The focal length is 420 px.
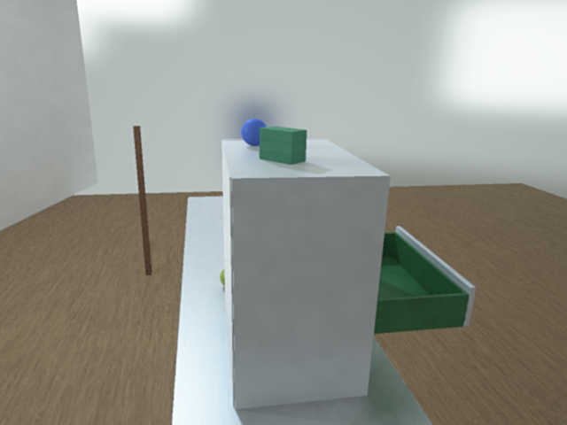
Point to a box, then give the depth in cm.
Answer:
(283,144), 84.8 cm

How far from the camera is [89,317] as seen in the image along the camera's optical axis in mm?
2602

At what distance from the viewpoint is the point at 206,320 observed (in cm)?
119.5

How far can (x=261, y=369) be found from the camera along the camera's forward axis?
2.826ft

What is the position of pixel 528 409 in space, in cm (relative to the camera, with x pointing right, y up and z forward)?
(113.5, -91.3, 196.6)

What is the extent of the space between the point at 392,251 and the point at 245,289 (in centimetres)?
64.0

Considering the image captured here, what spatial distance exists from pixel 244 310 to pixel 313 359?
7.39 inches

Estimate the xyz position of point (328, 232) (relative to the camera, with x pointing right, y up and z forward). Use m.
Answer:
(0.083, -0.037, 0.790)

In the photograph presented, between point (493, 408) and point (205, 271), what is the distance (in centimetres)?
150.8

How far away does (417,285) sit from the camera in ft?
3.69

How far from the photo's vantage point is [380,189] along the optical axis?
0.78 meters

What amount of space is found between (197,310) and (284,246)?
0.57 meters

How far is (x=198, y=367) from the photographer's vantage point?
100.2 cm

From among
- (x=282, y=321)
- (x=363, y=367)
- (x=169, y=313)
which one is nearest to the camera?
(x=282, y=321)

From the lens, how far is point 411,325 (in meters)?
0.93

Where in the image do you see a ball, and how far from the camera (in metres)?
(252, 131), 1.009 metres

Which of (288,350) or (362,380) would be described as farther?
(362,380)

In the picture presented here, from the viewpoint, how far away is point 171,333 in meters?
2.46

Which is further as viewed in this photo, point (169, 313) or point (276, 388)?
point (169, 313)
